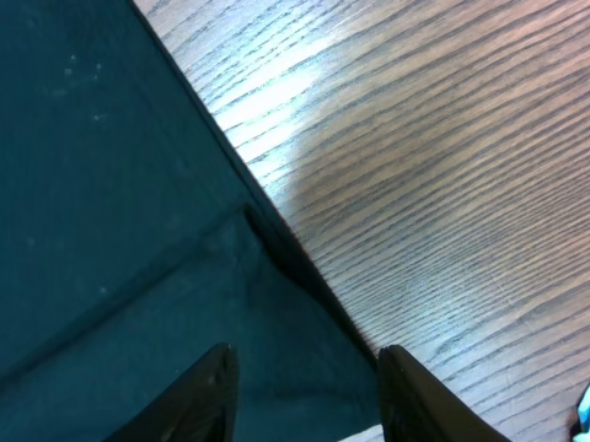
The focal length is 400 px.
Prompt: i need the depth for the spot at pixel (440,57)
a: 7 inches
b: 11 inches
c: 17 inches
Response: a: 7 inches

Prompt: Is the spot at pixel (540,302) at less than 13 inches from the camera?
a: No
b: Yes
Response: b: Yes

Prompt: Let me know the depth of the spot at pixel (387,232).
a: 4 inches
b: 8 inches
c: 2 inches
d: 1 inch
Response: b: 8 inches

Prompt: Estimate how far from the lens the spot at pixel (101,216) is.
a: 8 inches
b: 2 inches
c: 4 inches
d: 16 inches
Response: a: 8 inches

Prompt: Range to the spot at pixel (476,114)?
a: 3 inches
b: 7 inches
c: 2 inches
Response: b: 7 inches

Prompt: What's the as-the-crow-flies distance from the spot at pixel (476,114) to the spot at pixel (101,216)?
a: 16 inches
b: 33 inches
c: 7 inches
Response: c: 7 inches

